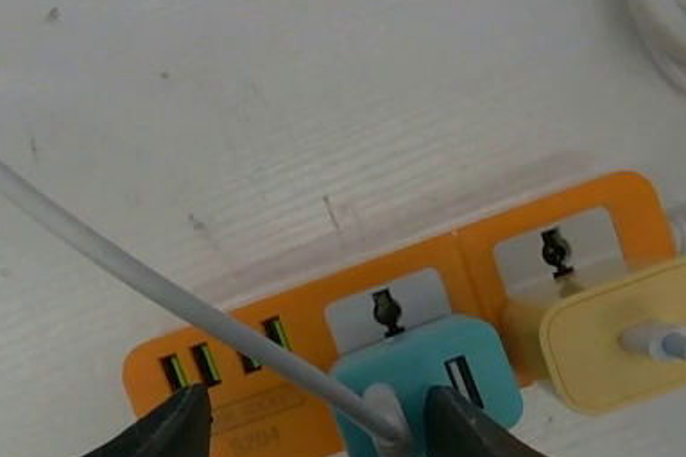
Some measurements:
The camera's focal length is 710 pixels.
From the viewpoint of someone looking back toward the camera, is the orange power strip at [273, 416] left of the yellow plug at [640, 336]? Answer: No.
If I'm looking into the lens and want the teal plug at [418, 391] moved next to the orange power strip at [273, 416], do I move it to my left or right? Answer: Right.
Ranking the objects by how close they appear to the image's bottom edge, closest first, does the yellow plug at [640, 336] rank above the orange power strip at [273, 416]? Answer: No.
